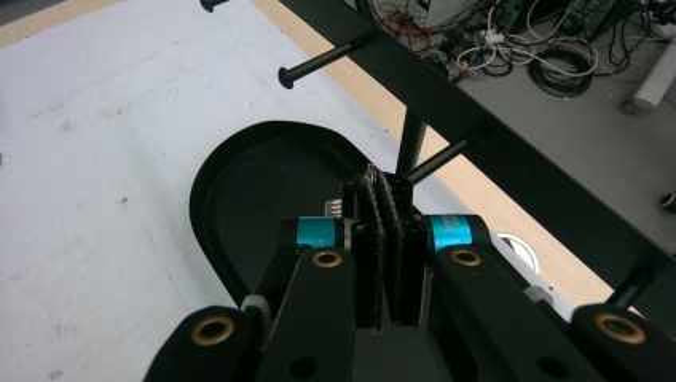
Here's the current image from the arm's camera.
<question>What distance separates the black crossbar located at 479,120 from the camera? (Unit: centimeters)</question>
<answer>12.3 cm</answer>
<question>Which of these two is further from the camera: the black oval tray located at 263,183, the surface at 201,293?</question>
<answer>the black oval tray located at 263,183</answer>
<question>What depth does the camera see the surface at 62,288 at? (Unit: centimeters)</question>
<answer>28.8 cm</answer>
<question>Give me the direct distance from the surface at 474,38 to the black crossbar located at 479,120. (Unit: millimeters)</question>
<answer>1492 mm</answer>
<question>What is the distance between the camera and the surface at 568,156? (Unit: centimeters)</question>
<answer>113.6 cm</answer>
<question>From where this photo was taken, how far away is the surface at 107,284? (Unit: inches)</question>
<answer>11.4 in</answer>
